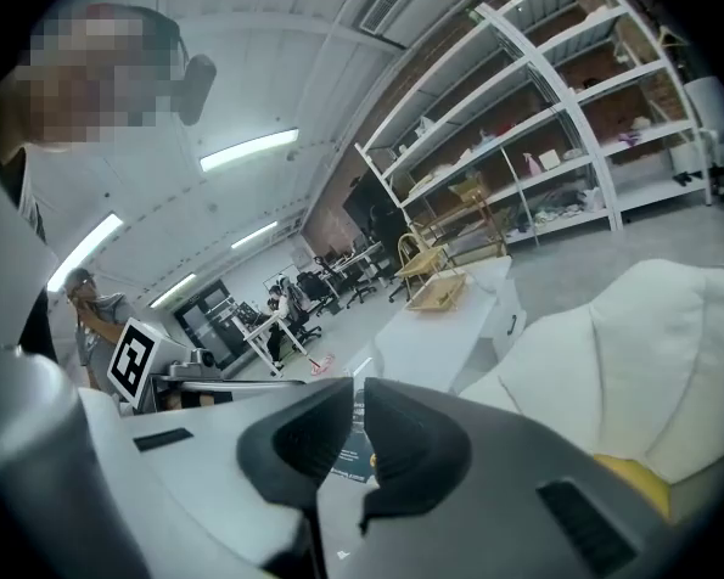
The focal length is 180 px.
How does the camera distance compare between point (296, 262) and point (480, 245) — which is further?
point (296, 262)

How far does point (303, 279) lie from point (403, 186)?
345.0 centimetres

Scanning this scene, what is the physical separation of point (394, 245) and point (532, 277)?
4.397 ft

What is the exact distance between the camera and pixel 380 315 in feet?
7.883

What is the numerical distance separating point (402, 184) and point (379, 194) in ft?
1.255

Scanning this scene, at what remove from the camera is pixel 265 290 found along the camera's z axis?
4.767 m

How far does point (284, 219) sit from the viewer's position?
453.0 cm

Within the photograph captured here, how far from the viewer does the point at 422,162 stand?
2098 mm

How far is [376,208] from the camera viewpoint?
187.6 cm

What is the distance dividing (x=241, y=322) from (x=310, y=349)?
1.139 meters

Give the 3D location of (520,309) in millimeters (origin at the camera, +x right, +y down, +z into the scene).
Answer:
(821, 104, 777)

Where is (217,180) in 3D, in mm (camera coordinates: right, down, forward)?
(-2108, -1588, 2033)

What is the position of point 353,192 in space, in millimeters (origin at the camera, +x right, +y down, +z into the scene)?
(-139, -1568, 2774)

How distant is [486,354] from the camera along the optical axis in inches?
24.54

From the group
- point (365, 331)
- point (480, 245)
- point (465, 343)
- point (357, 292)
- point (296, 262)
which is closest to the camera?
point (465, 343)

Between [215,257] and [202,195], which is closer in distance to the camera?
[202,195]

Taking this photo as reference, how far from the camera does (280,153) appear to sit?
7.984 feet

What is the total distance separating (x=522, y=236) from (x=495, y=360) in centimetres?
138.3

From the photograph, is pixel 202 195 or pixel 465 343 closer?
pixel 465 343

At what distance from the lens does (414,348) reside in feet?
2.086

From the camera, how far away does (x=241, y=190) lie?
8.683ft

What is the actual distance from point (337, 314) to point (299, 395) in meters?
3.721

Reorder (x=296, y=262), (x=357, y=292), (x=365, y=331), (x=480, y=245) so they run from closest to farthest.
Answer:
(x=480, y=245)
(x=365, y=331)
(x=357, y=292)
(x=296, y=262)
